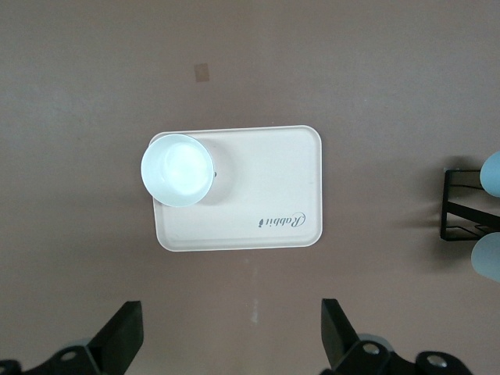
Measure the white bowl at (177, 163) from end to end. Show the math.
Real size ~ 12.0 cm
Edges: (177, 134), (177, 206)
Size in the image = 206 - 134 = 72 px
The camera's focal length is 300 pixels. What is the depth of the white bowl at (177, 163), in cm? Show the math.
Depth = focal length * real size / size in the image = 300 * 12.0 / 72 = 50.0 cm
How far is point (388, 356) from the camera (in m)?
0.100
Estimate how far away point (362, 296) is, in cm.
58.4
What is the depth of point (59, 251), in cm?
57.8
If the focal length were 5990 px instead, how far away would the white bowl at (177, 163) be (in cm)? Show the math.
Depth = focal length * real size / size in the image = 5990 * 12.0 / 72 = 998.3 cm
